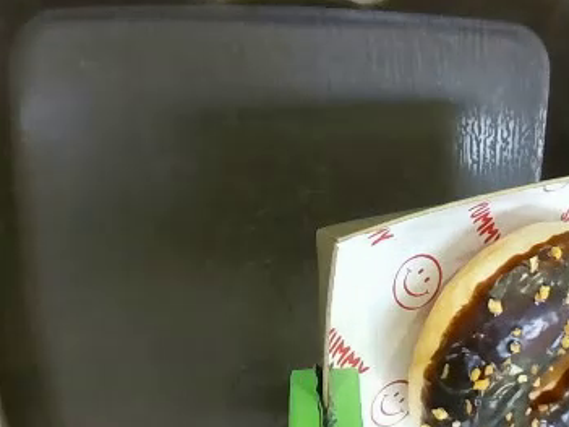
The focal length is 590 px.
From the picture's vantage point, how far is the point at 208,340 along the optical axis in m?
0.28

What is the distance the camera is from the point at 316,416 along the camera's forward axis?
0.12 meters

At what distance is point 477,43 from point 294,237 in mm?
122

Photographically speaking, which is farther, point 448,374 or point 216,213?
point 216,213

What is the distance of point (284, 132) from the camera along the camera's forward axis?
0.25 metres

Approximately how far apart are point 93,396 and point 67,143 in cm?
12.7

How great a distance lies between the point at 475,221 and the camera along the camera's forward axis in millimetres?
148

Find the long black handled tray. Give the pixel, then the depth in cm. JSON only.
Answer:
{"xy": [239, 223], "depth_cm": 26.2}

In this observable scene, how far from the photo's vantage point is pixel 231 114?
0.825 ft

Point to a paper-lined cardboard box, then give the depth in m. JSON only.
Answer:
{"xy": [380, 317], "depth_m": 0.145}

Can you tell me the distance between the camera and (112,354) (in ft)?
0.90

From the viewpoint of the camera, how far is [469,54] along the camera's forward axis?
250 millimetres

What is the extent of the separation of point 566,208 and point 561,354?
0.140 ft

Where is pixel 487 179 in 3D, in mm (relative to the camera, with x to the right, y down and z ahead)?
(95, -16, 264)

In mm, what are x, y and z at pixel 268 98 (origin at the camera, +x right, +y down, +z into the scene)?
(-7, -50, 250)

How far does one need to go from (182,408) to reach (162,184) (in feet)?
0.37

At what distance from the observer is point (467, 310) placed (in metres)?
0.14

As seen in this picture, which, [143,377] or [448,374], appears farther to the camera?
[143,377]

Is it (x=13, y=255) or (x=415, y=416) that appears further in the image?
(x=13, y=255)
